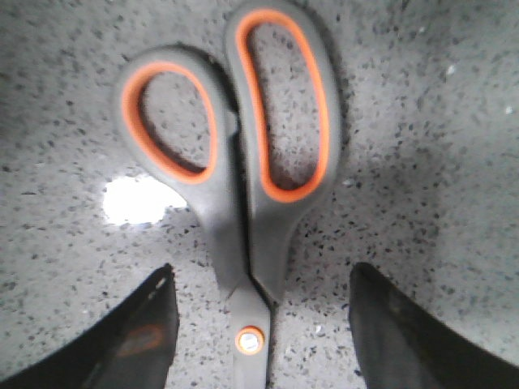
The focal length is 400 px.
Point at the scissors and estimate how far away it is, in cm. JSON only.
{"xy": [247, 245], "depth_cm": 14.6}
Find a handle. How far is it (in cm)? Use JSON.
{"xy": [276, 208], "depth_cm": 14.0}
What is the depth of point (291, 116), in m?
0.145
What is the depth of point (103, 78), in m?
0.147
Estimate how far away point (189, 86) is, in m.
0.145
